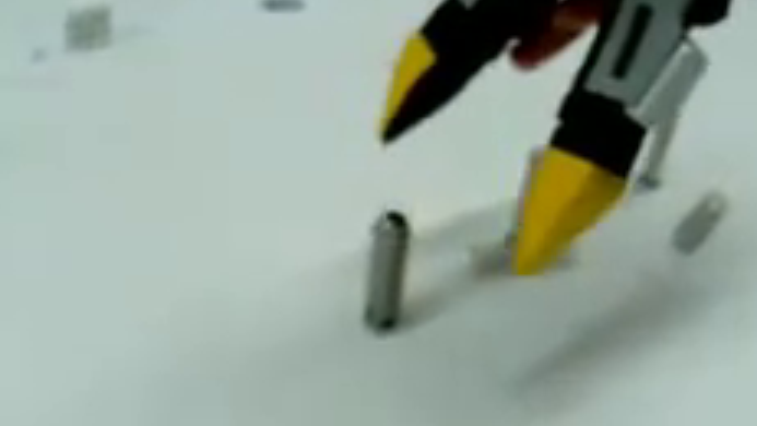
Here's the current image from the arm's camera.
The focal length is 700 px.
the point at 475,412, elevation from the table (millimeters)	0
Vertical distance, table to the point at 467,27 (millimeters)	119
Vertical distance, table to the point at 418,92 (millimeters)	91
